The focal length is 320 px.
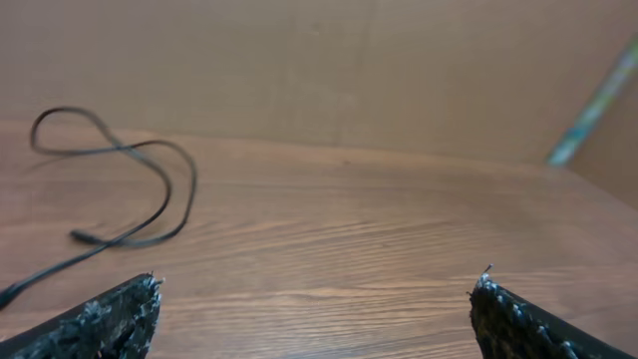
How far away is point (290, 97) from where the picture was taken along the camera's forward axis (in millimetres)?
636

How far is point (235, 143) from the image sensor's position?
0.629 meters

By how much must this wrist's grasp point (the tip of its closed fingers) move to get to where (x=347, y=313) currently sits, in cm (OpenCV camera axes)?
(3.1, 11.3, 26.1)

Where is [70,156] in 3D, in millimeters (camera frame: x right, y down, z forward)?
(-373, -36, 478)

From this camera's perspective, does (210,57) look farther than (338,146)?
No

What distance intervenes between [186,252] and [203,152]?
0.244m

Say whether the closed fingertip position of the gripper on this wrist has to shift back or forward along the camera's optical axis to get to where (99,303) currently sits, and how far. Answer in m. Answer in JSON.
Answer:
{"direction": "back", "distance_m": 0.023}

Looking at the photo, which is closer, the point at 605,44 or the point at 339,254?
the point at 339,254

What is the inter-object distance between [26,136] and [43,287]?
32.0 centimetres

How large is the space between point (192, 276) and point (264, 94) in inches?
14.98

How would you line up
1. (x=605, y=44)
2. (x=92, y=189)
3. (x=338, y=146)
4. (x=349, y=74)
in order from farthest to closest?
(x=605, y=44), (x=338, y=146), (x=349, y=74), (x=92, y=189)

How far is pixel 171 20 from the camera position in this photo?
1.684 feet

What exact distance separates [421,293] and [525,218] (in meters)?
0.367

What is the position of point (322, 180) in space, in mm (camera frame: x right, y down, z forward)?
(4, 1, 581)

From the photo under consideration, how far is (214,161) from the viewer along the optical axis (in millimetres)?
555

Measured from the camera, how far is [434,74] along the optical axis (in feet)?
2.278

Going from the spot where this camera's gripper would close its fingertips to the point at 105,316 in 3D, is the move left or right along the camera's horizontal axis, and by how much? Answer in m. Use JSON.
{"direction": "left", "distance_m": 0.047}

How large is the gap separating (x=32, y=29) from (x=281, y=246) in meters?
0.488

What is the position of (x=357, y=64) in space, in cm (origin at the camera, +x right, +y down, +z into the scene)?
(7.3, -22.8, 63.7)

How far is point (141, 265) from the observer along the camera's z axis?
0.346 m

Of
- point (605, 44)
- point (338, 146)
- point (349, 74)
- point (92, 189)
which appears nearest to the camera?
point (92, 189)

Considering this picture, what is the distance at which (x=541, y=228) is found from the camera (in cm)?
61.4

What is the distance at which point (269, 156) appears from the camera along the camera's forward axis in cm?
61.3

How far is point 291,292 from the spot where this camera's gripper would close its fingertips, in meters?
0.284

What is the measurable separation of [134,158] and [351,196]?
14.06 inches

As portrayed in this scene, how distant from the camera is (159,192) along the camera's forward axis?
452 millimetres

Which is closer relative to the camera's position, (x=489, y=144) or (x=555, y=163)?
(x=489, y=144)
